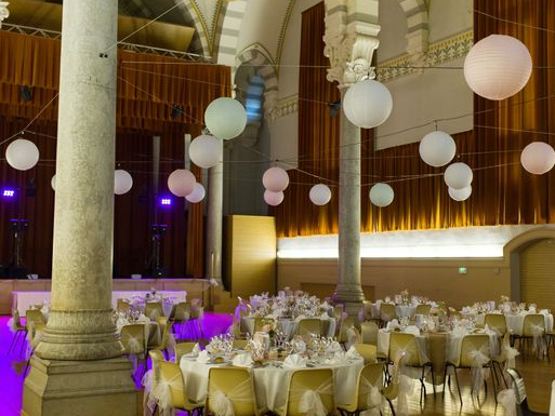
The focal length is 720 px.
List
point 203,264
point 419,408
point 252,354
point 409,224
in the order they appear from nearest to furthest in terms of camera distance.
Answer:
point 252,354, point 419,408, point 409,224, point 203,264

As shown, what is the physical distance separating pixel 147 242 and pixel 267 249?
3775mm

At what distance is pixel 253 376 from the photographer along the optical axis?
543 centimetres

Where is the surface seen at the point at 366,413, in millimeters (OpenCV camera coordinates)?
(684, 1584, 5505)

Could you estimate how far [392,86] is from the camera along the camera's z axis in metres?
18.7

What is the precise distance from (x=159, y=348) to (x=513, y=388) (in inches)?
196

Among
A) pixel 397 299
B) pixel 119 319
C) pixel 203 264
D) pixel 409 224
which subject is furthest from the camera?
pixel 203 264

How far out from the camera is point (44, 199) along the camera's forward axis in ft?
69.9

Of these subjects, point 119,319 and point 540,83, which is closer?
point 119,319

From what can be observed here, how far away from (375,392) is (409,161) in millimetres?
12469

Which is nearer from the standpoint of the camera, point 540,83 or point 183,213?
point 540,83

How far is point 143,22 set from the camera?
1983 cm

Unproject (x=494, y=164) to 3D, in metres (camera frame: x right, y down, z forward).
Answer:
(4.56, -0.91, 15.01)

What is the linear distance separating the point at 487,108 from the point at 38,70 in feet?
32.3

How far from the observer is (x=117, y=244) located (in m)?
22.5

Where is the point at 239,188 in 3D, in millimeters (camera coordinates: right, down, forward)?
(-1290, -663, 24395)

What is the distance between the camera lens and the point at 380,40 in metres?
19.2

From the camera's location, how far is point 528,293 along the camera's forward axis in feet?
47.9

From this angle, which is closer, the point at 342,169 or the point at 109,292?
the point at 109,292

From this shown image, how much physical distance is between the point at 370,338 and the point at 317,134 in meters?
12.7

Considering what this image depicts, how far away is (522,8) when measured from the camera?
14.8m

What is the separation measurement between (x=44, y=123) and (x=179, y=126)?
3857mm

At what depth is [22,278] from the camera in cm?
1841
